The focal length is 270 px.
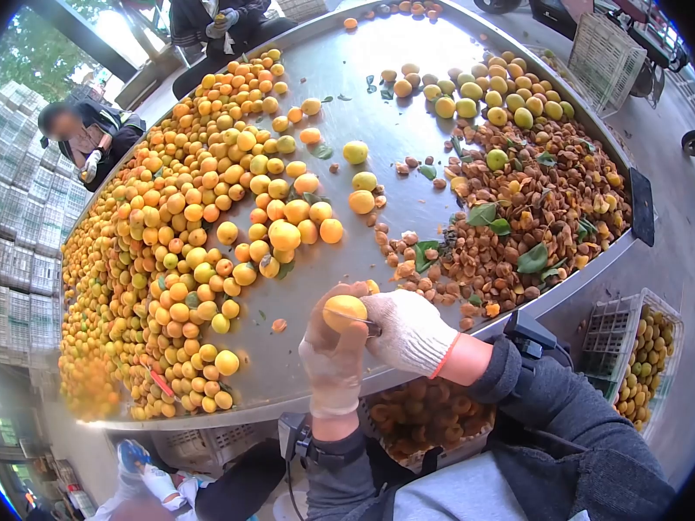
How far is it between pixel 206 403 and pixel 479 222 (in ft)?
2.051

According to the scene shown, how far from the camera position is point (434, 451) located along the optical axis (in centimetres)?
44.3

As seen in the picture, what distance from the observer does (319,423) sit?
266 mm

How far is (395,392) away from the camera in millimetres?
592

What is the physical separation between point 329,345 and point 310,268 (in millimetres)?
244

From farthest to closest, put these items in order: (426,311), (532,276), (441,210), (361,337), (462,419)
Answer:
(462,419) → (441,210) → (532,276) → (426,311) → (361,337)

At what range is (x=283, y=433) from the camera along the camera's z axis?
0.906 ft

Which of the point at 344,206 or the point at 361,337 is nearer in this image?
the point at 361,337

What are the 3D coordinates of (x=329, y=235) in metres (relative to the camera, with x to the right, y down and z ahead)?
(-0.031, -0.042, 0.457)

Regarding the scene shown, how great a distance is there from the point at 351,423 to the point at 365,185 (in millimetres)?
378

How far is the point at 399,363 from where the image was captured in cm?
25.1

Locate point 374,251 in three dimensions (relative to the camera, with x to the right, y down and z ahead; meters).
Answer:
(0.045, -0.015, 0.453)

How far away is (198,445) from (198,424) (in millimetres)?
709

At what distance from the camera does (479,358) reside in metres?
0.239

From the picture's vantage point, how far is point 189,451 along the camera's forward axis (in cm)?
75.9

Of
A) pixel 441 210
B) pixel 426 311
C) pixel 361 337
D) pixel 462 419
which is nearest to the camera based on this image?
pixel 361 337

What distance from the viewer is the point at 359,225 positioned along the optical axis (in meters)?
0.477

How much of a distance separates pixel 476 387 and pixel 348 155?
43.7 cm

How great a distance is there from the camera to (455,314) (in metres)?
0.394

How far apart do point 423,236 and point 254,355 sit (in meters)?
0.407

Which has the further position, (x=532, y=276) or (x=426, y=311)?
(x=532, y=276)

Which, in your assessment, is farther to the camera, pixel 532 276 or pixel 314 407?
pixel 532 276

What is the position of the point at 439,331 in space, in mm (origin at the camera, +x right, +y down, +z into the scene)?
(95, 73, 257)
